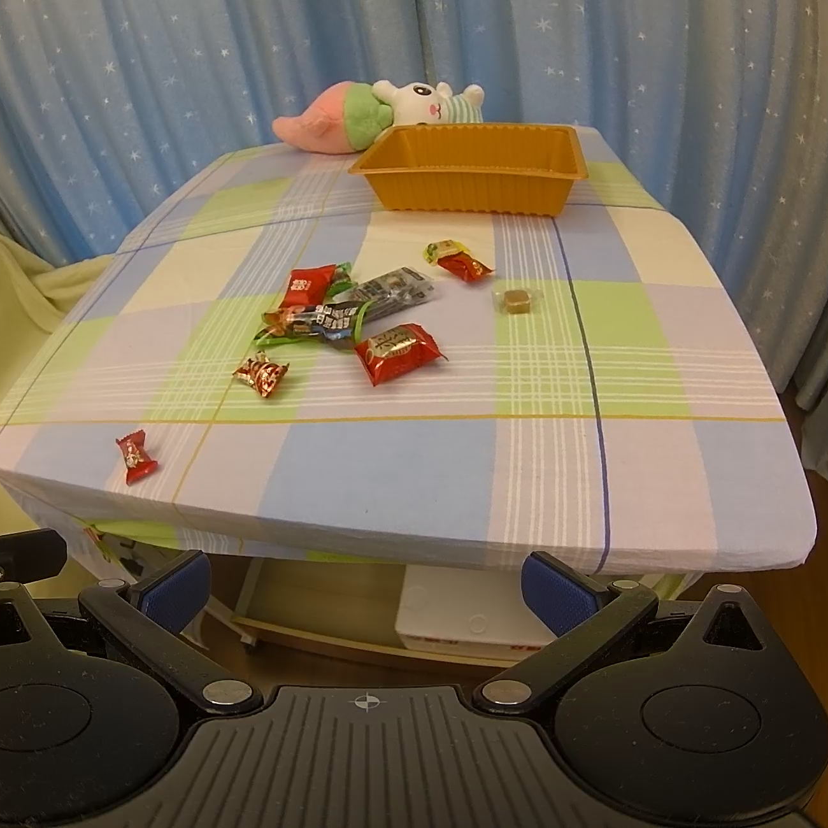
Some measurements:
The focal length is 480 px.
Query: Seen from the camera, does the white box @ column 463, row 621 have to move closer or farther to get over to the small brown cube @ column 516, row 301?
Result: closer
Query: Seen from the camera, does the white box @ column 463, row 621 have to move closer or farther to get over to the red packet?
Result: closer
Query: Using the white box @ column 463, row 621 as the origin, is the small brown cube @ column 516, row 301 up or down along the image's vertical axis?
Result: up
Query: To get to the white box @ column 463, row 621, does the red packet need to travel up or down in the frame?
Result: down
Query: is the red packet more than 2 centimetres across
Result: yes
